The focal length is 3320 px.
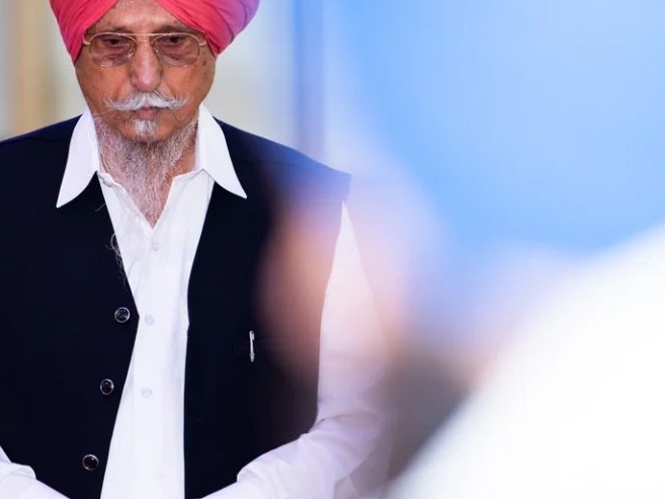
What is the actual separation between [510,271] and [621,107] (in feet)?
1.01

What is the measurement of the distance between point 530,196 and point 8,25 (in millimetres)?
3948

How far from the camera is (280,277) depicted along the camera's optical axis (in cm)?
445

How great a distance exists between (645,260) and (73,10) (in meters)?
1.16

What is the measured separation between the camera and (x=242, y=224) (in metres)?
4.46

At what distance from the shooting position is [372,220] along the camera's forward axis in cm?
483

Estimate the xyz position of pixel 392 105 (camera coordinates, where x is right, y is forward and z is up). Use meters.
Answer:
(0.09, 4.99, 0.22)

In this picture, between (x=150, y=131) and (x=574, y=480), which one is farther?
(x=574, y=480)

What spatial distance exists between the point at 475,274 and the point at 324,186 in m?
0.43

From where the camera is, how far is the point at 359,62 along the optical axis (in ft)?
16.4

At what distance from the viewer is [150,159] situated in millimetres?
4399

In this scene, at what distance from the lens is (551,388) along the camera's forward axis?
5.08 m

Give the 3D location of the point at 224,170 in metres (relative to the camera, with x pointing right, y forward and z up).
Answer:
(-0.15, 4.47, 0.11)

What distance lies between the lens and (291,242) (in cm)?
450

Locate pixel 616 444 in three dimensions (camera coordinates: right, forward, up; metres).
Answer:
(0.44, 5.13, -0.30)

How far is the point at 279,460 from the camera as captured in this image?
174 inches

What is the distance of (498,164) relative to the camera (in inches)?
198

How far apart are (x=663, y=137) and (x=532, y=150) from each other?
0.20 metres

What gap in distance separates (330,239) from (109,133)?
375 millimetres
